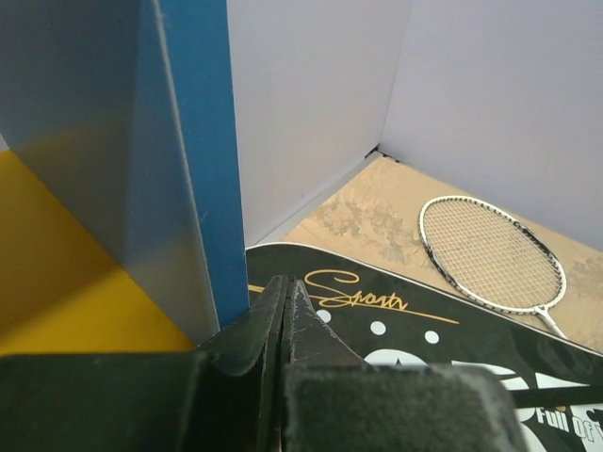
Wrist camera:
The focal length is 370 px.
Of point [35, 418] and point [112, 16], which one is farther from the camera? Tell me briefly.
Between point [35, 418] and point [112, 16], the one that lies farther from the camera is point [112, 16].
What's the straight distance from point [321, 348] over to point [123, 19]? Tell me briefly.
A straight line from point [321, 348] to point [123, 19] would be 0.076 m long.
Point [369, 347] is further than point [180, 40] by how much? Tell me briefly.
The range offset of point [369, 347] beyond point [180, 40] is 0.353 m.
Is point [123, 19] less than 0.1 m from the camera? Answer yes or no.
Yes.
